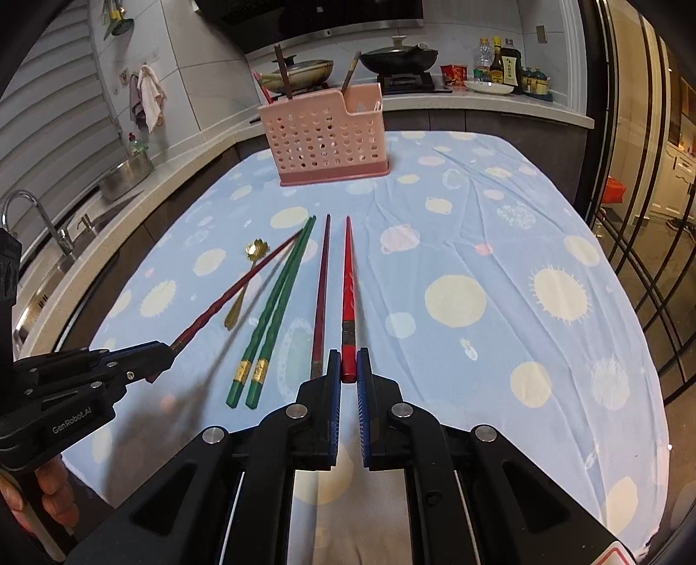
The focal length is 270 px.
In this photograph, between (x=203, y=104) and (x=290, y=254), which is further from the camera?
(x=203, y=104)

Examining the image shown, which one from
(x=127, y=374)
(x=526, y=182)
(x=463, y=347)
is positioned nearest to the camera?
(x=127, y=374)

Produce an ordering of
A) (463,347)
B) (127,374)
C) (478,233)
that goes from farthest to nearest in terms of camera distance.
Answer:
(478,233)
(463,347)
(127,374)

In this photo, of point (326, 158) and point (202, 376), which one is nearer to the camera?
point (202, 376)

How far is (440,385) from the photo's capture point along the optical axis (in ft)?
0.535

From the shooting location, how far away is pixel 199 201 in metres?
0.480

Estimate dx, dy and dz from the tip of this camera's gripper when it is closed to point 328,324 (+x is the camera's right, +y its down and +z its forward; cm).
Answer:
(-1.8, -1.1, 8.5)

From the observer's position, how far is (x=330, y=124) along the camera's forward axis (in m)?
0.332

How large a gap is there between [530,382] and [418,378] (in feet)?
0.266

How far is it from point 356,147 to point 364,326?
283 mm

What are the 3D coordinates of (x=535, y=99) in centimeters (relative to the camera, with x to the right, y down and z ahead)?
(73.1, -75.8, 65.9)

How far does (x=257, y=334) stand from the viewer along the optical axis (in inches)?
8.42

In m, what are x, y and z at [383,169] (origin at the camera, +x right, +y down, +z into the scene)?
(0.052, -0.190, 0.384)

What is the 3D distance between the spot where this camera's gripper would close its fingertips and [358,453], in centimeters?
6.3

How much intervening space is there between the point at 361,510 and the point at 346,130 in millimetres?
419

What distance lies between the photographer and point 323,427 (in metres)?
0.070

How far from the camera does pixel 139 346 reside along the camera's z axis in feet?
0.446

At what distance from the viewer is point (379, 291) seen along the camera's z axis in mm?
228

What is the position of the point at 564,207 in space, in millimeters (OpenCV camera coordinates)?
(297, -117, 271)

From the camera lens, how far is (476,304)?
20.1 cm

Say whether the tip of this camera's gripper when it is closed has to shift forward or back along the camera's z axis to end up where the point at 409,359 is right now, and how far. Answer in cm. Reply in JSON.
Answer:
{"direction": "forward", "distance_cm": 5.1}

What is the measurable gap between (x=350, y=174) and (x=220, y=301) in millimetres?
275

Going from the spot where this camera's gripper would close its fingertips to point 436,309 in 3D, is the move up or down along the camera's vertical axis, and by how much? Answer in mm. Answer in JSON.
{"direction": "up", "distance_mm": 23}

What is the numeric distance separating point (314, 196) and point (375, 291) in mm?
213

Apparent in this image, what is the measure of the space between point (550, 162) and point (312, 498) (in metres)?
1.107

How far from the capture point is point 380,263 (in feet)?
0.824

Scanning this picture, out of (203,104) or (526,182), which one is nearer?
(526,182)
